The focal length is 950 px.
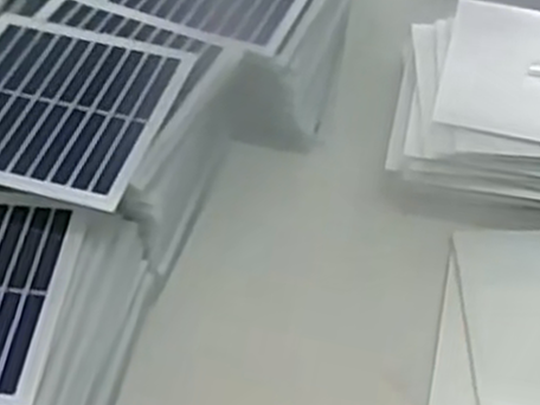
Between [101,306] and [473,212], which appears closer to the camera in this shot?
[101,306]

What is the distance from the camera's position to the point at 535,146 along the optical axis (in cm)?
39.5

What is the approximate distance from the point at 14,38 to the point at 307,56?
12.9 centimetres

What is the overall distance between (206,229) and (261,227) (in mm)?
23

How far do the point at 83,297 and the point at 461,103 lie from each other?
180mm

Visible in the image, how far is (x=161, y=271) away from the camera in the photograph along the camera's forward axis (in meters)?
0.383

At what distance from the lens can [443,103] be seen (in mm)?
409

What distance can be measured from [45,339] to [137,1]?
0.598 feet

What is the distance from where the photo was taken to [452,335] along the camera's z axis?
37.1 cm

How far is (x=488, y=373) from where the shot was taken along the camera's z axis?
36.0cm

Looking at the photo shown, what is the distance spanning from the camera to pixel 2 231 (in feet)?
1.169

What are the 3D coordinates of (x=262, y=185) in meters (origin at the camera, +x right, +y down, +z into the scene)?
(-0.003, -0.008, 0.422)

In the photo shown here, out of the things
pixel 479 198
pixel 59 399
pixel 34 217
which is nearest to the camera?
pixel 59 399

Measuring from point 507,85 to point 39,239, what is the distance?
21.0 centimetres

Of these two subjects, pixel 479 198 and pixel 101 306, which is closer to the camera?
pixel 101 306

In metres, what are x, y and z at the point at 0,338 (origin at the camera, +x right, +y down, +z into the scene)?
(-0.091, 0.046, 0.328)

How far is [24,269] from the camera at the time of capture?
0.346m

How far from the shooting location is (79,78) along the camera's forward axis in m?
0.396

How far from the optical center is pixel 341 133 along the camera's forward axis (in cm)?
43.8

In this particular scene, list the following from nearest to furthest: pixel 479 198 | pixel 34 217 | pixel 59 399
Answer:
1. pixel 59 399
2. pixel 34 217
3. pixel 479 198

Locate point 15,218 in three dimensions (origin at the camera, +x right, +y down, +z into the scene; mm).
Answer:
(-95, 6, 360)

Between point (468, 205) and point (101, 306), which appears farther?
point (468, 205)
